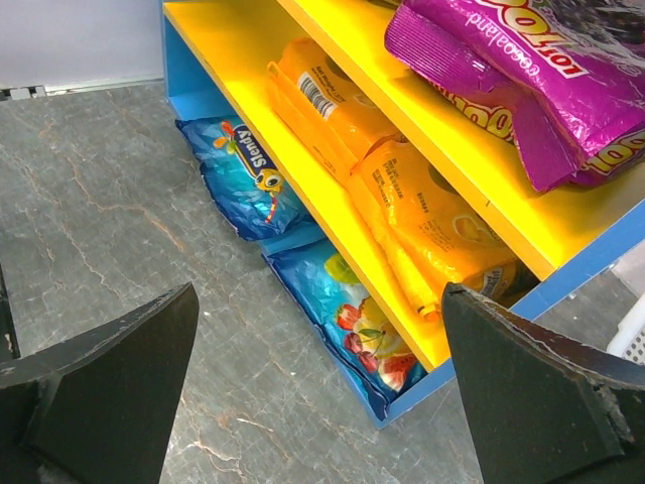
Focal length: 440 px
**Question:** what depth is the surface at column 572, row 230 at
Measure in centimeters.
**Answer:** Looks like 21.8 centimeters.

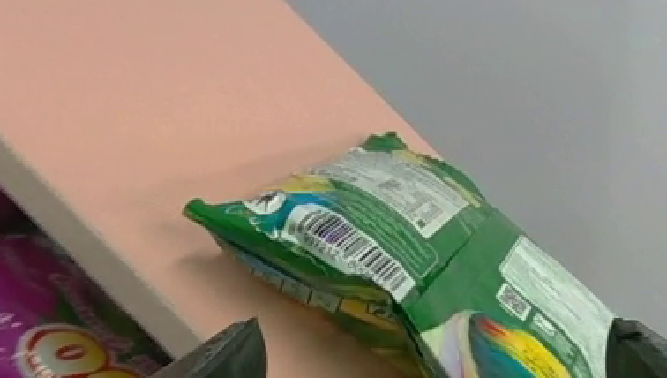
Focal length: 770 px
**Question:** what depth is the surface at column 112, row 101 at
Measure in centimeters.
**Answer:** Looks like 24.1 centimeters.

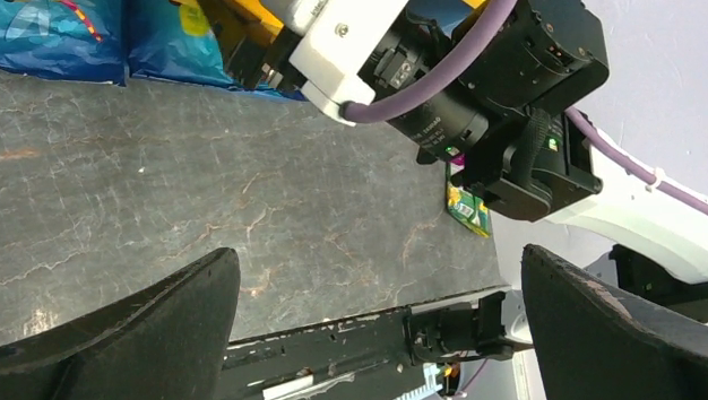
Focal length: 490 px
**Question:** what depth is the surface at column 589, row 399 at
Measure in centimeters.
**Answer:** Looks like 9.8 centimeters.

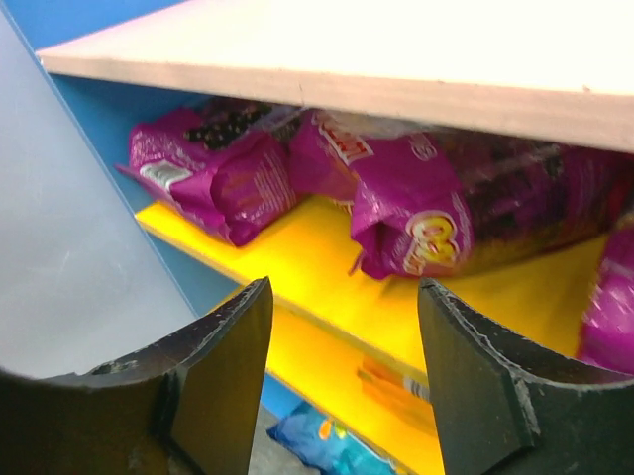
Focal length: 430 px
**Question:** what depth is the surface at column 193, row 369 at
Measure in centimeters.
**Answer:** Looks like 7.6 centimeters.

